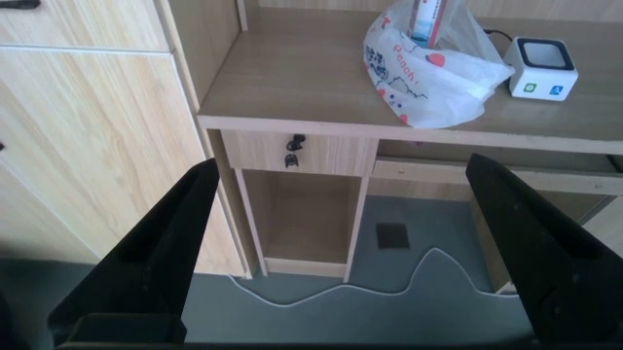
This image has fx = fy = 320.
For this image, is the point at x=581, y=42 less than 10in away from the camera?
nope
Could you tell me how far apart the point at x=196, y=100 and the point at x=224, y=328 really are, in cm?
69.6cm
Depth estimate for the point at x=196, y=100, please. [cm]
52.7cm
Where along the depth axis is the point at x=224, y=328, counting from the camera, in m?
0.933m
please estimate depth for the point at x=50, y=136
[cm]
58.1cm
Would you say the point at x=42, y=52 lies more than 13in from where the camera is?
yep
